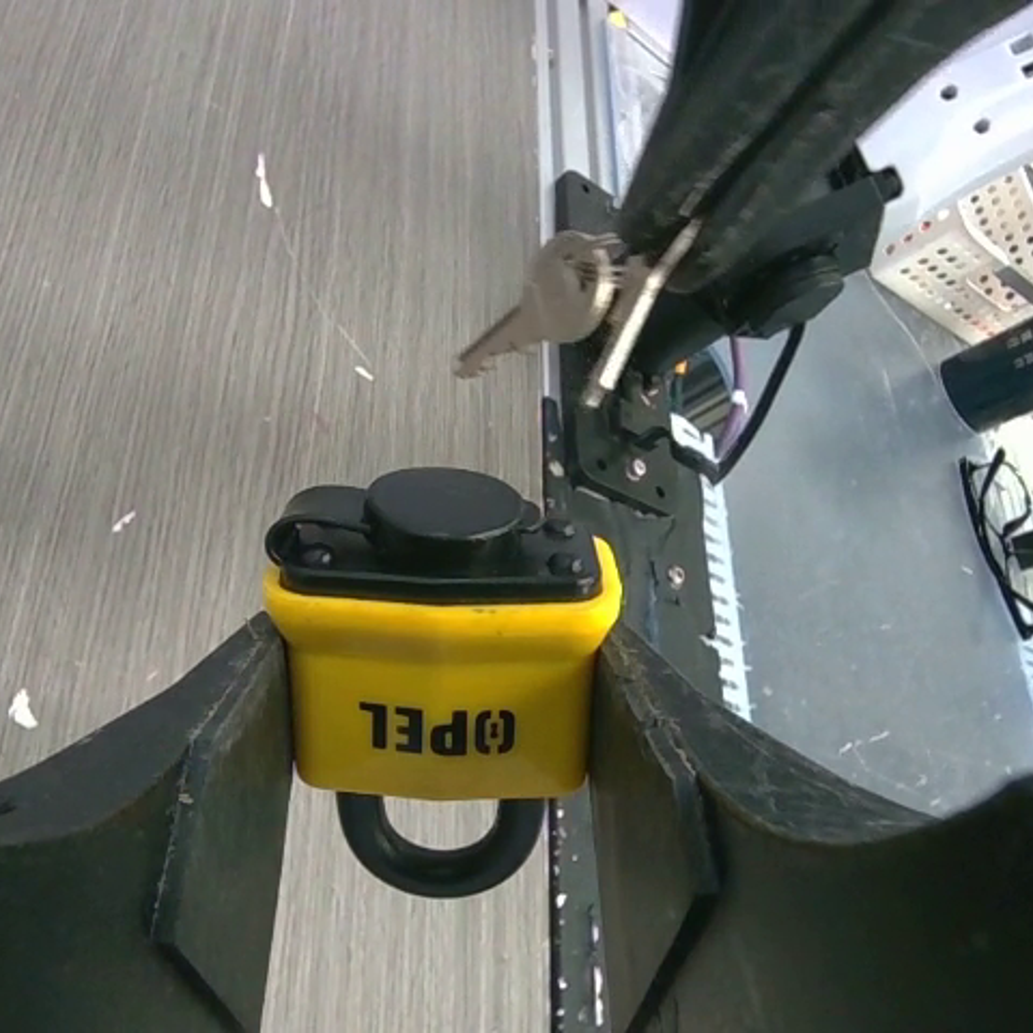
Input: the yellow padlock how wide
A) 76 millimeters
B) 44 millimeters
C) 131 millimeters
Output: B) 44 millimeters
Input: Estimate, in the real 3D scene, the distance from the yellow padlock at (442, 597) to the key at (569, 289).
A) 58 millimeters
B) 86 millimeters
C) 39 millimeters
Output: A) 58 millimeters
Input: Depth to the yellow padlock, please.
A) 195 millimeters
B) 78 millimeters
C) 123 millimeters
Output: C) 123 millimeters
